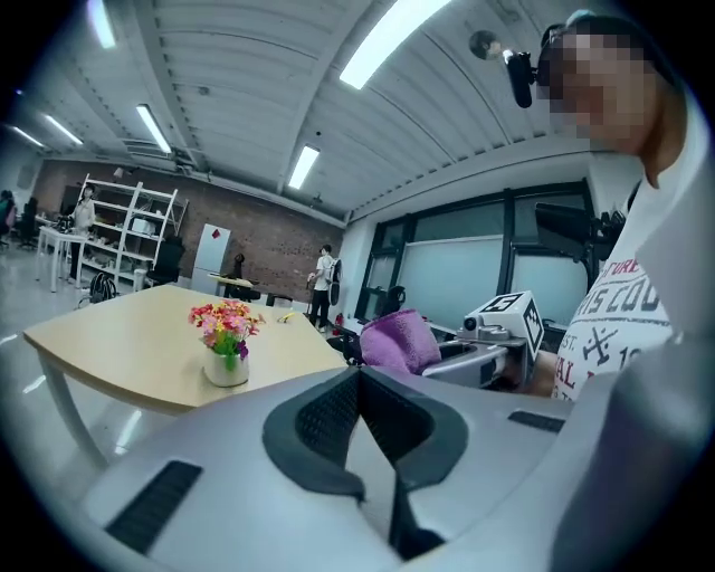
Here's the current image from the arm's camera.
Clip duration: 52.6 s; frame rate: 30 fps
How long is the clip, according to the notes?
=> 52.6 s
Where along the depth axis is pixel (253, 251), counting from the camera?
=> Roughly 3.53 metres
Give me the depth of the cloth at (397, 342).
=> Roughly 0.15 metres
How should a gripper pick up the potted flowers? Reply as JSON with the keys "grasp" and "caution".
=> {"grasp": "close the jaws around the sides of the white pot", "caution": "keep it upright and avoid crushing the flowers"}
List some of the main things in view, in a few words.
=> Table, potted flowers, purple cloth, grippers, shelves, windows, people
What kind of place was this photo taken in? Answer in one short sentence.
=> It is a large indoor workspace with a brick wall and strip lights on the ceiling.
